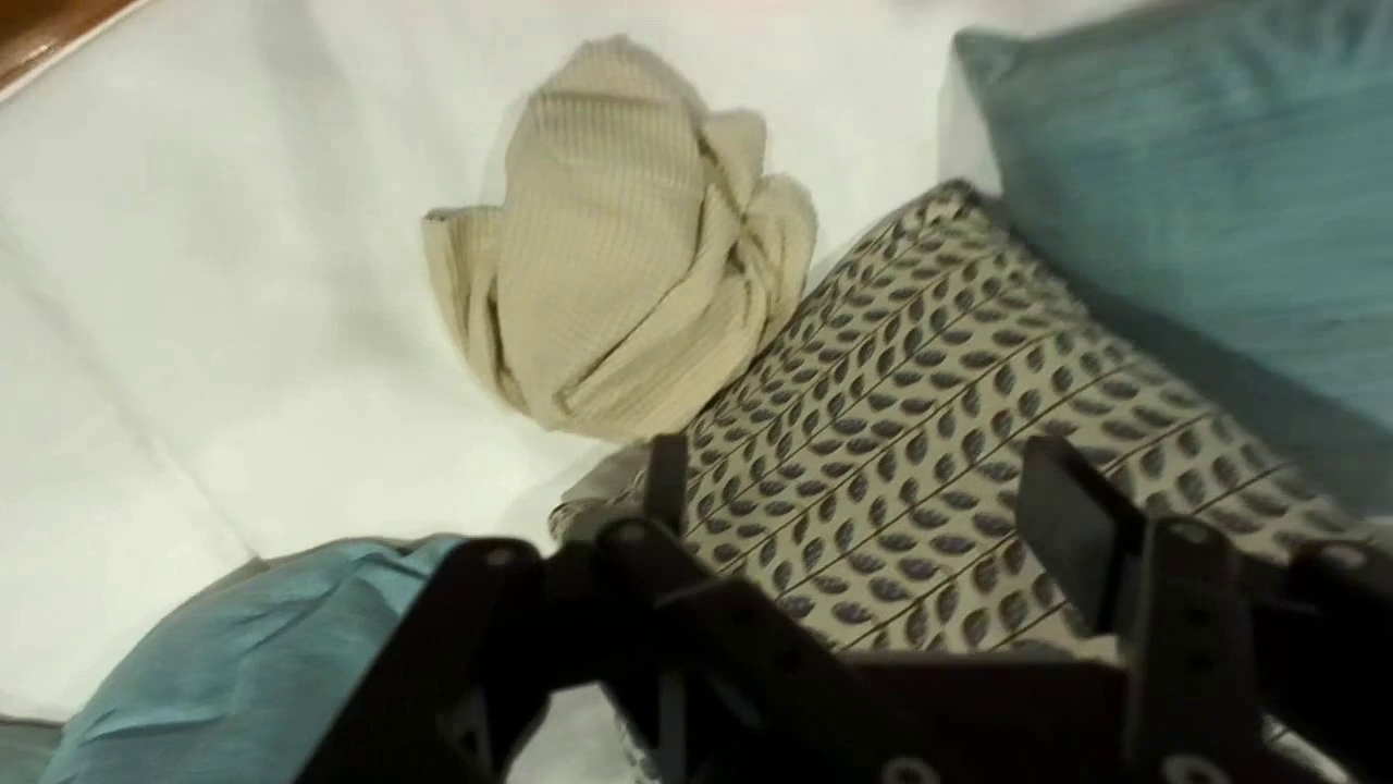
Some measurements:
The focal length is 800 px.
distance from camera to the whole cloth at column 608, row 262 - 58 centimetres.
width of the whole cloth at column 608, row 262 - 29 centimetres.
